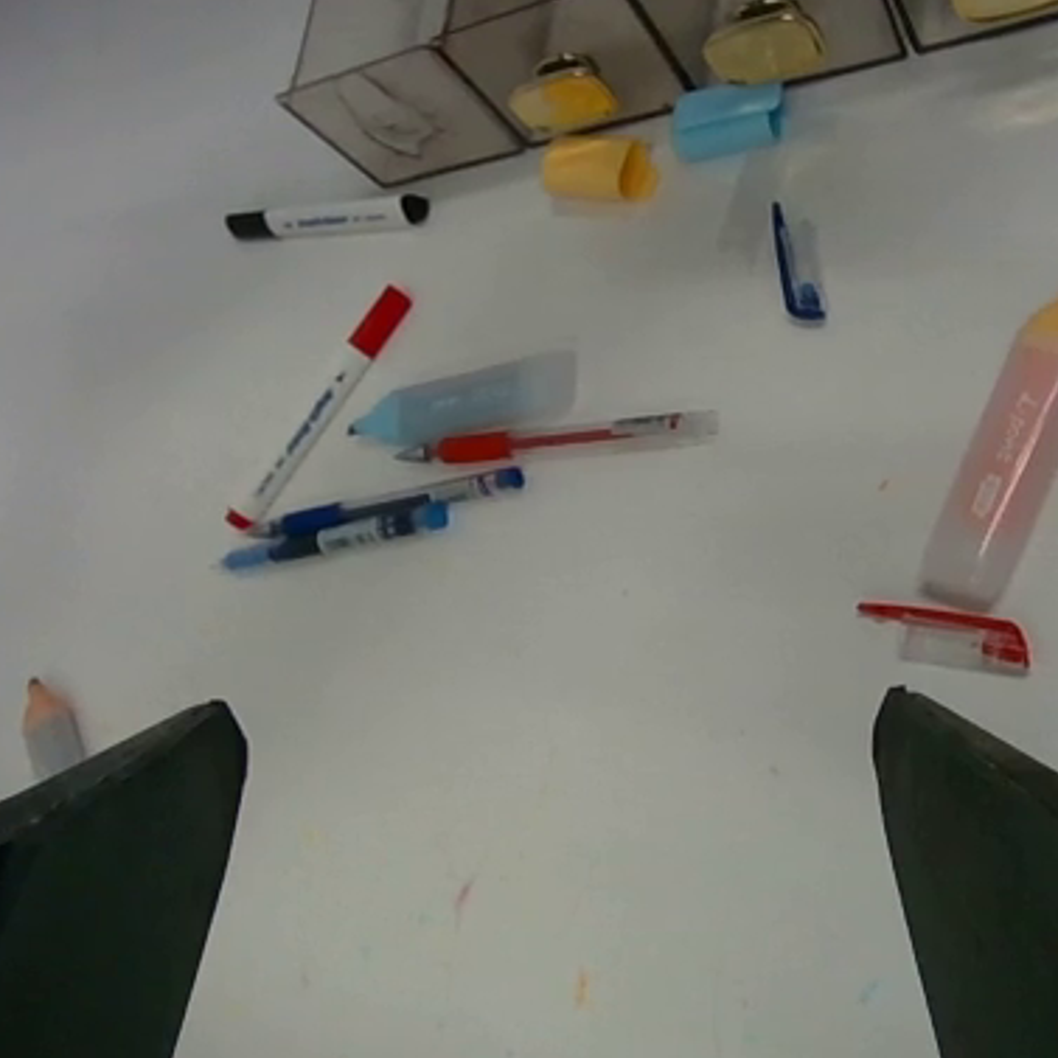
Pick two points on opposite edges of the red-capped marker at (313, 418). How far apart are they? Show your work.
Physical size ≈ 12.0 cm
Edges: (236, 529), (400, 294)
Size in the image = √((400 - 236)² + (529 - 294)²) = 287 px
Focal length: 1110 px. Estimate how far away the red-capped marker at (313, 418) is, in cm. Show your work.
Distance from the camera = focal length · physical size / size in the image = 1110 · 12.0 / 287 = 46.4 cm
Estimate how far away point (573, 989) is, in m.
0.342
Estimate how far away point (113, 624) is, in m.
0.502
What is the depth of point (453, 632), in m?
0.404
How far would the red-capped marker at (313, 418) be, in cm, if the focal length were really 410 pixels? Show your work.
Distance from the camera = focal length · physical size / size in the image = 410 · 12.0 / 287 = 17.1 cm
